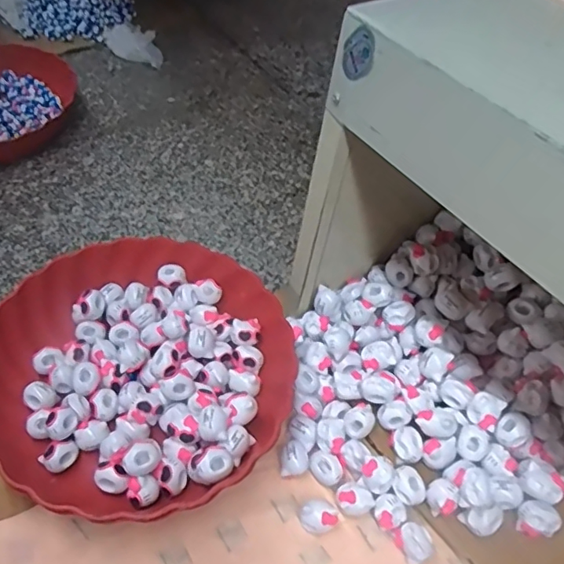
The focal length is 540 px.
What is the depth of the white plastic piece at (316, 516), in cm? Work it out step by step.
Opposite edges: (298, 516), (340, 516)
Real size ~ 2.9 cm
Size in pixels = 340 - 298 = 42 px
Distance = focal length * real size / size in pixels = 540 * 2.9 / 42 = 37.3 cm
